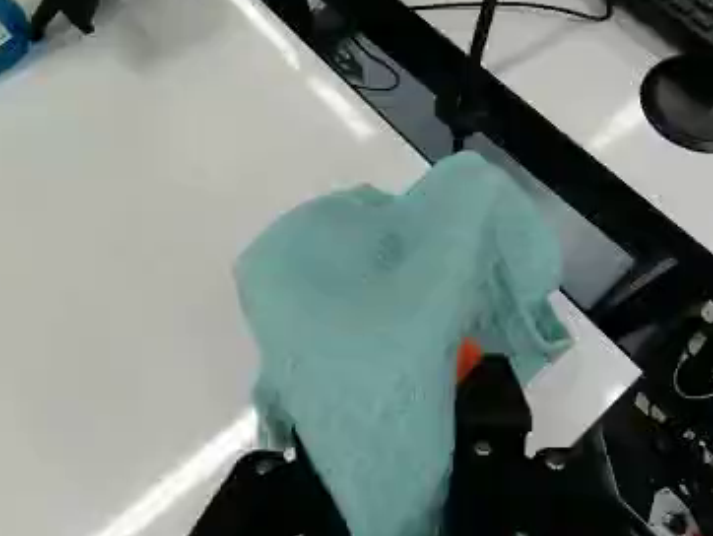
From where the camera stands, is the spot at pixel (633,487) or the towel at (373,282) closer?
That's the towel at (373,282).
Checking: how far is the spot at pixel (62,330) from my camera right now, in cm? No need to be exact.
Estimated at 34cm.
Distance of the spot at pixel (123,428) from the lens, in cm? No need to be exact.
About 31cm from the camera.
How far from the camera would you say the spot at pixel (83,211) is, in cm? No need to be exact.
37cm, roughly.
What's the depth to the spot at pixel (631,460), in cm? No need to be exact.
Close to 83cm.
